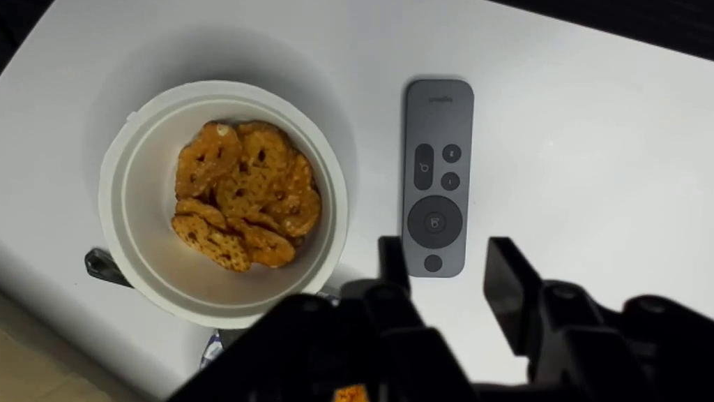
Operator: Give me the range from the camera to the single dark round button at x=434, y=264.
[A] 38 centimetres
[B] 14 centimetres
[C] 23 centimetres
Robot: [A] 38 centimetres
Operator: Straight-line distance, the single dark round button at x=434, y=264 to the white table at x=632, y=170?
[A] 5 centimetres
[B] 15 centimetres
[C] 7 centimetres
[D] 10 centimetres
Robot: [B] 15 centimetres
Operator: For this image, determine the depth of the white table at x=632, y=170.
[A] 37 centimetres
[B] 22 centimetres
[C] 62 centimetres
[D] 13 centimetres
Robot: [A] 37 centimetres
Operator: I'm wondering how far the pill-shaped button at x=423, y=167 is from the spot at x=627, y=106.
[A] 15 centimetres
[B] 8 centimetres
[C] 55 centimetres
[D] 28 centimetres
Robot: [A] 15 centimetres
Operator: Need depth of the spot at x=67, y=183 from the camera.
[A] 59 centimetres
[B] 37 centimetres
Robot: [B] 37 centimetres
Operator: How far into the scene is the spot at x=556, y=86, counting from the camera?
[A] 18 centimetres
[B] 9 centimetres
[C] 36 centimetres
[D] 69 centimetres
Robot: [C] 36 centimetres
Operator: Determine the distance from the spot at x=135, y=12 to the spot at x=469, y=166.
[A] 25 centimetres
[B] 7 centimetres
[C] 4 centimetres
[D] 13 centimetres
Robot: [A] 25 centimetres
